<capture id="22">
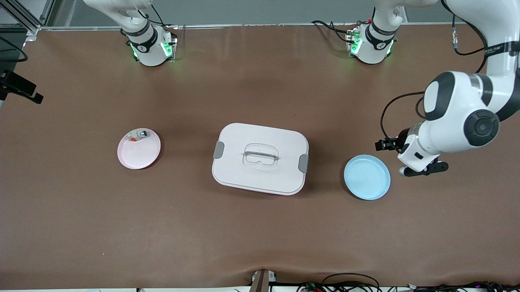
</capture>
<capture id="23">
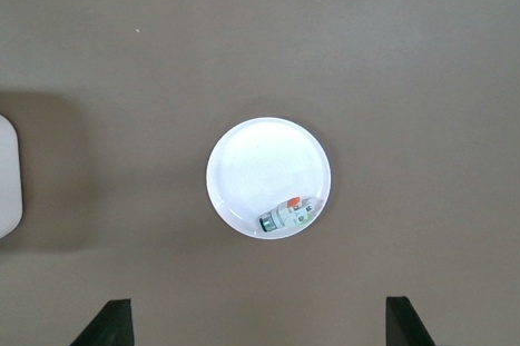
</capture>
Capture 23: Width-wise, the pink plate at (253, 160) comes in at 0.186 m.
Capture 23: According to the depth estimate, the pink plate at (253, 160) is 0.651 m from the camera.
